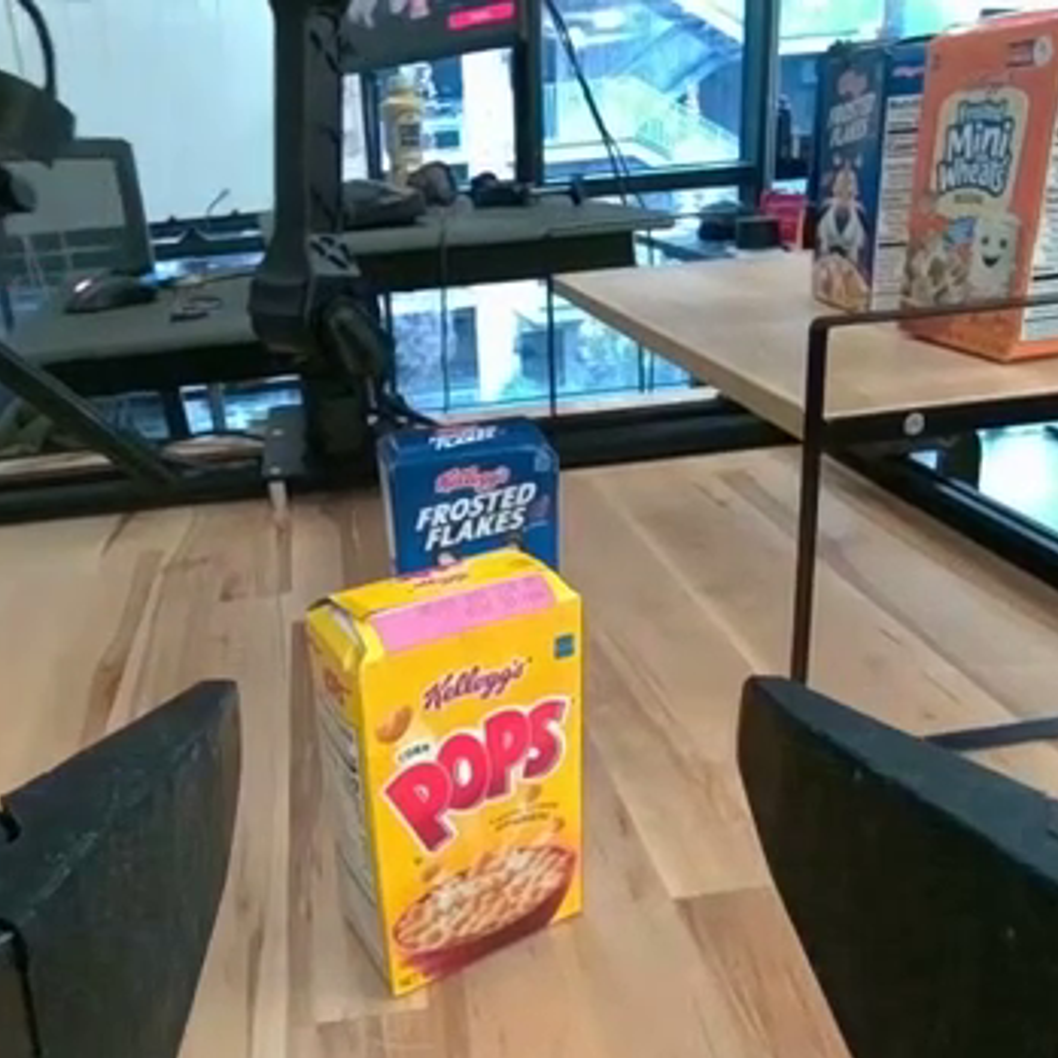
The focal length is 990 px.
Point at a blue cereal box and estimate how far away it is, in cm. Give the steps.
Location: (466, 472)
Opposite edges: (386, 499), (556, 493)
Size in pixels = sqrt((556 - 386)^2 + (499 - 493)^2) = 170 px
Real size ≈ 7.5 cm
Depth = focal length * real size / size in pixels = 990 * 7.5 / 170 = 43.7 cm
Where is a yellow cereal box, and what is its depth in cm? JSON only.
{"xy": [445, 643], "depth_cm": 27.1}
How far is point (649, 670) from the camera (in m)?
0.480
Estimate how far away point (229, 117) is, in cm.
319.8
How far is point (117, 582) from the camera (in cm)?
62.9
